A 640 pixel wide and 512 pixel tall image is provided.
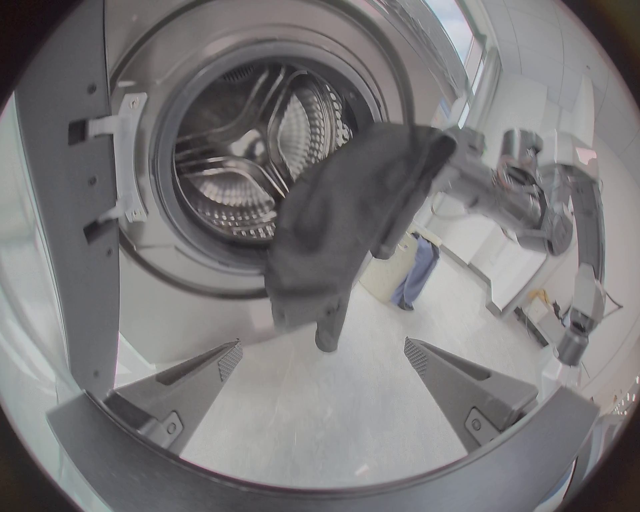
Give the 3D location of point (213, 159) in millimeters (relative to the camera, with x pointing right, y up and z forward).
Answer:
(-261, 235, 351)

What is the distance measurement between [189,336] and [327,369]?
38.3cm

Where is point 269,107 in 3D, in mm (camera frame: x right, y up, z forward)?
(-123, 363, 334)

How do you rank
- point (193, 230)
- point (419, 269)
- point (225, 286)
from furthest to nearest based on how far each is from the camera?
point (419, 269) → point (225, 286) → point (193, 230)

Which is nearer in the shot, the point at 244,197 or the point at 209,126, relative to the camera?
the point at 209,126

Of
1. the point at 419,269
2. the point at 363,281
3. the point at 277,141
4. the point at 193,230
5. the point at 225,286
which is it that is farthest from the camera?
the point at 363,281

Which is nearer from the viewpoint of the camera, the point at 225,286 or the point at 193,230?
the point at 193,230

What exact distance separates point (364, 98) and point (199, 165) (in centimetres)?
39.4

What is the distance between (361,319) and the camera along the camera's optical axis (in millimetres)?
671

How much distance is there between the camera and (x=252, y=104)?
0.31 metres

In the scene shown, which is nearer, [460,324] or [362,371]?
[362,371]

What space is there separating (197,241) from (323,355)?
483 mm

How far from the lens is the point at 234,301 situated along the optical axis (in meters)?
0.28

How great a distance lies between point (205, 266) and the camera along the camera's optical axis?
0.22 meters

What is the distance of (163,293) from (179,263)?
0.06 meters

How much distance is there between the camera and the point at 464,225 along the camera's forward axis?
5.655ft

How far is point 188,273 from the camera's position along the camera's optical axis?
0.21m

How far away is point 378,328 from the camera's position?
659mm

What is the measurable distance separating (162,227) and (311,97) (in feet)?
1.62

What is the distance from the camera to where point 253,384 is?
1.175ft

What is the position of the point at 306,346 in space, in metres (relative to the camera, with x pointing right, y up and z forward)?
(-0.040, -0.287, 0.503)

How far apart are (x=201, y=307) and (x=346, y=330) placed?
502mm

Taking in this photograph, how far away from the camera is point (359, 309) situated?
0.72m
